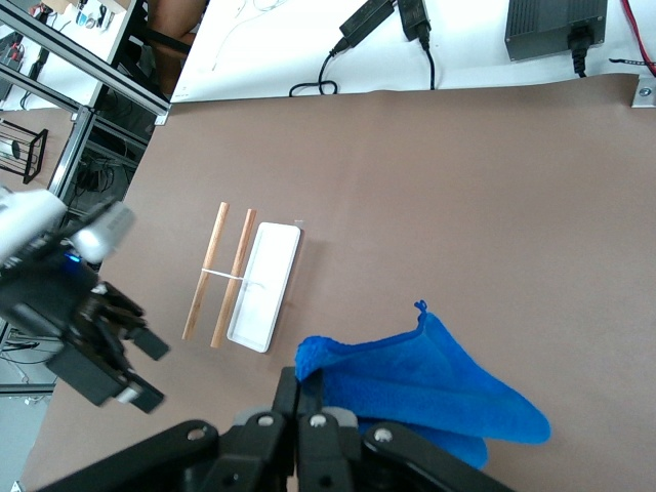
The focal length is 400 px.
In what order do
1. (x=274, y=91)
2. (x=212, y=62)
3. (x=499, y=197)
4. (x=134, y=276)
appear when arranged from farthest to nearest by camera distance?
1. (x=212, y=62)
2. (x=134, y=276)
3. (x=274, y=91)
4. (x=499, y=197)

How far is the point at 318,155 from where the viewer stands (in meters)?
0.79

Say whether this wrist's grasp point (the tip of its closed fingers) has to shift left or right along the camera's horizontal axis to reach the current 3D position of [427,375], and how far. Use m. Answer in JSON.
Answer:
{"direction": "right", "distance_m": 0.057}

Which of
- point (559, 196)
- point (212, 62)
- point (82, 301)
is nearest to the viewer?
point (82, 301)

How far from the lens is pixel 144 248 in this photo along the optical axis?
1042 mm

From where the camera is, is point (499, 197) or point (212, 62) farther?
point (212, 62)

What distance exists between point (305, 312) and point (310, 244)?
0.12 meters

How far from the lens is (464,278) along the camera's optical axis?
56.1cm

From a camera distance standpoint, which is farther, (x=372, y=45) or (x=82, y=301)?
(x=372, y=45)

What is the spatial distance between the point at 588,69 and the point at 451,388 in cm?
56.5

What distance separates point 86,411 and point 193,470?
110.6 cm

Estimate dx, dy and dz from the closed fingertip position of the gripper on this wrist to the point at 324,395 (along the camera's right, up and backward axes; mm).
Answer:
(9, 5, 18)

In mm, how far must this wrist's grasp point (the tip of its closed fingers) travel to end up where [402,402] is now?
43

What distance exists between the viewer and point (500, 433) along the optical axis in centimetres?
18.4

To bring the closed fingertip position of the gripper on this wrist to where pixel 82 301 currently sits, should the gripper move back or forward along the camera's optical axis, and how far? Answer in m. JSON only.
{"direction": "forward", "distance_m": 0.196}

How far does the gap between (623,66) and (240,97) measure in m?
0.79

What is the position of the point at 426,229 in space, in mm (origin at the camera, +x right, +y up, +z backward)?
(149, 29, -615)

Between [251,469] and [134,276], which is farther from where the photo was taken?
[134,276]

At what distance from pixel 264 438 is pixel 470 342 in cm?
47.5

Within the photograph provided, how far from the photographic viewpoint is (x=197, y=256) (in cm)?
90.8

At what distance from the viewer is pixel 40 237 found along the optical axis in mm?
349

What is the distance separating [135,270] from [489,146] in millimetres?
896

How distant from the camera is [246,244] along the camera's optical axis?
77.3 centimetres

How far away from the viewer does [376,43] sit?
0.79m

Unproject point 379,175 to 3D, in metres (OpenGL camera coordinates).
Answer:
(0.085, 0.125, -0.691)

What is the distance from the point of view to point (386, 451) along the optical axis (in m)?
0.10

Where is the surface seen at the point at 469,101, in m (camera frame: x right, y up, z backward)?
(0.224, 0.234, -0.635)
